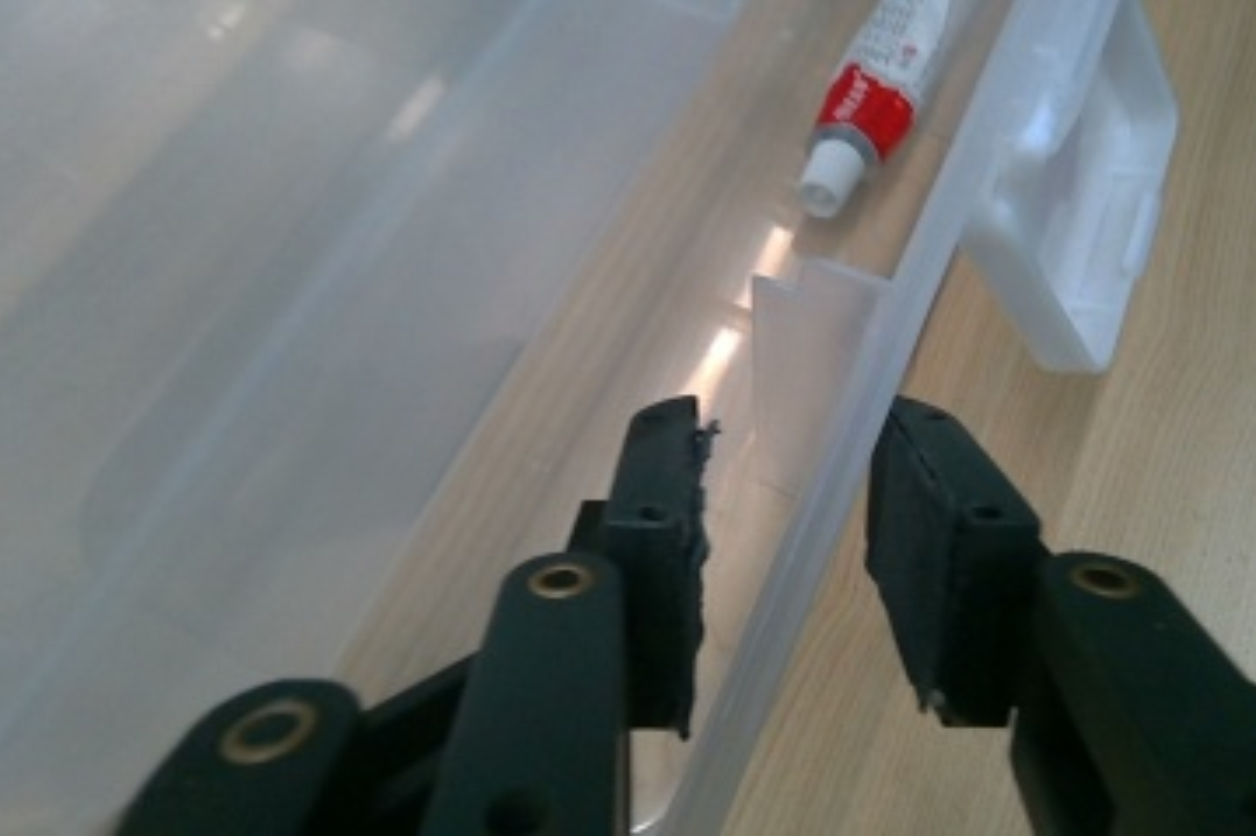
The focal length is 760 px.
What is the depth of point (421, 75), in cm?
25.0
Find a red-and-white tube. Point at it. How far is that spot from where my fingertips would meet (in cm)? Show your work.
Where the fingertips would meet: pixel (772, 467), depth ~ 11.4 cm
Red-and-white tube: pixel (890, 68), depth ~ 21.6 cm
Ahead = object depth - fingertip depth = 21.6 - 11.4 = 10.2 cm
Right of the fingertips ~ 4.3 cm
Down from the fingertips ~ -10.7 cm
Total distance = sqrt(ahead**2 + right**2 + down**2) = sqrt(10.2**2 + 4.3**2 + (-10.7)**2) = 15.4 cm
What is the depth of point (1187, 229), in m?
0.211
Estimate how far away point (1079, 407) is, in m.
0.193
